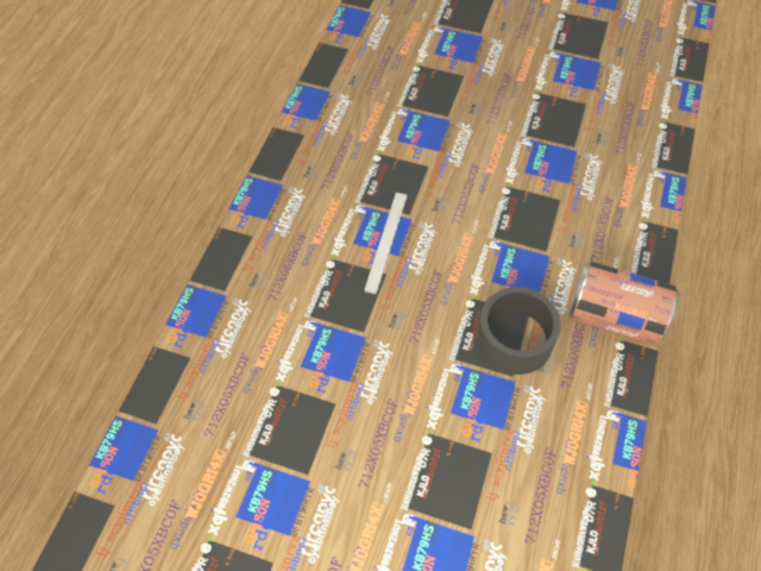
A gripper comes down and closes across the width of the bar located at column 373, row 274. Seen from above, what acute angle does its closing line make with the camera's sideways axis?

16 degrees

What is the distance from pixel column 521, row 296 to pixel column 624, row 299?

12 centimeters

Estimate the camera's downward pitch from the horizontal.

59 degrees

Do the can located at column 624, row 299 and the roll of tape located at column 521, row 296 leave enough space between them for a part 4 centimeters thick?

No

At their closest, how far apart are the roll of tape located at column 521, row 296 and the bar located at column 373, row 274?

13 centimeters

